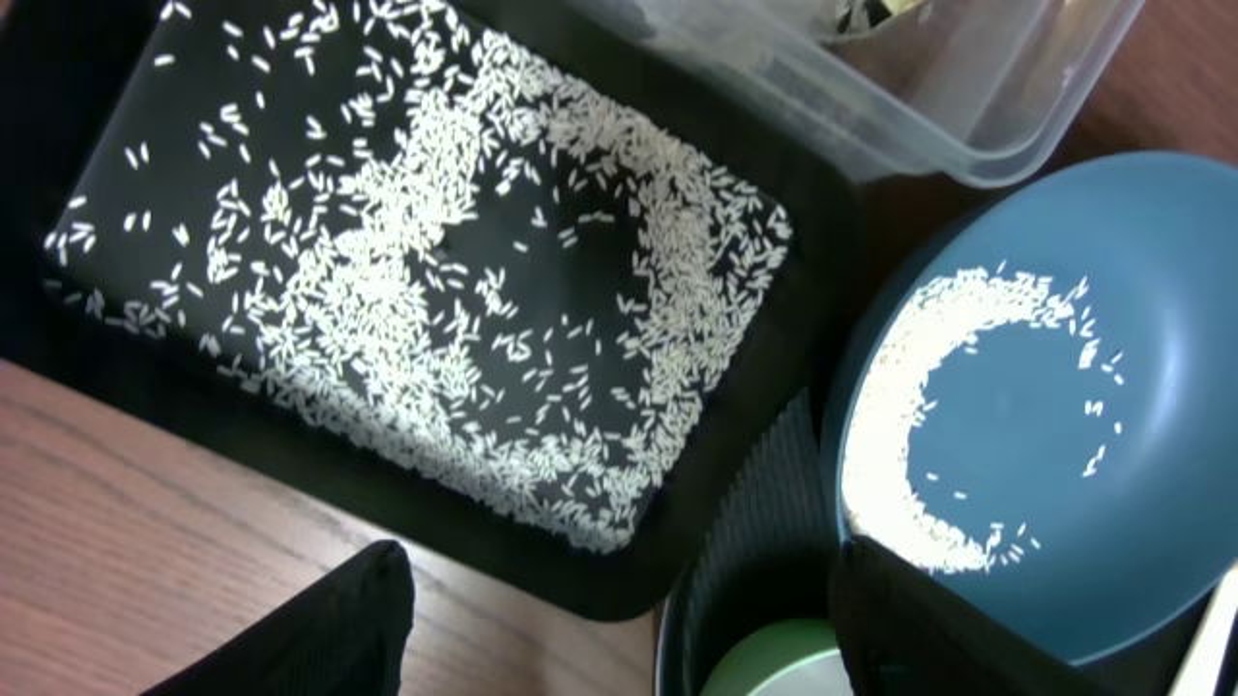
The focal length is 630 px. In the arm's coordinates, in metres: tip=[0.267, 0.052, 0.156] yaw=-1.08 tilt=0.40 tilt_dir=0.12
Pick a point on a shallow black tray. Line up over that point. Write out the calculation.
Shallow black tray: at (70, 39)
Where the gripper would land: (562, 396)
Offset right in the picture ≈ -0.163 m
Offset up in the picture ≈ 0.124 m
Picture right, in the arm's axes = (cos(yaw), sin(yaw)) = (cos(-1.08), sin(-1.08)) = (0.471, -0.882)
Picture up, in the arm's axes = (-sin(yaw), cos(yaw)) = (0.882, 0.471)
Move = offset right × picture right + offset up × picture up = -0.163 × (0.471, -0.882) + 0.124 × (0.882, 0.471) = (0.033, 0.202) m
Goal = tip + move = (0.267, 0.052) + (0.033, 0.202) = (0.300, 0.254) m
Distance to move = √(0.033² + 0.202²) = 0.205 m
Lined up before moving (within 0.02 m)? 0.205 ≥ 0.02, so no
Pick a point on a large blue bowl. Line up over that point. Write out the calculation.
Large blue bowl: at (1128, 221)
Where the gripper would land: (562, 396)
Offset right in the picture ≈ 0.214 m
Offset up in the picture ≈ 0.071 m
Picture right, in the arm's axes = (cos(yaw), sin(yaw)) = (cos(-1.08), sin(-1.08)) = (0.471, -0.882)
Picture up, in the arm's axes = (-sin(yaw), cos(yaw)) = (0.882, 0.471)
Move = offset right × picture right + offset up × picture up = 0.214 × (0.471, -0.882) + 0.071 × (0.882, 0.471) = (0.163, -0.155) m
Goal = tip + move = (0.267, 0.052) + (0.163, -0.155) = (0.430, -0.103) m
Distance to move = √(0.163² + (-0.155)²) = 0.225 m
Lined up before moving (within 0.02 m)? 0.225 ≥ 0.02, so no
